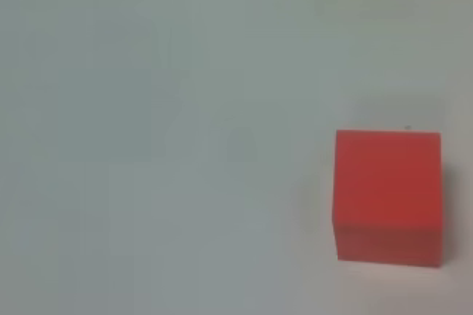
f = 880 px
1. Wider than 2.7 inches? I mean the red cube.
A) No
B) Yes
A
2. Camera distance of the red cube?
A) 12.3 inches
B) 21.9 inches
A
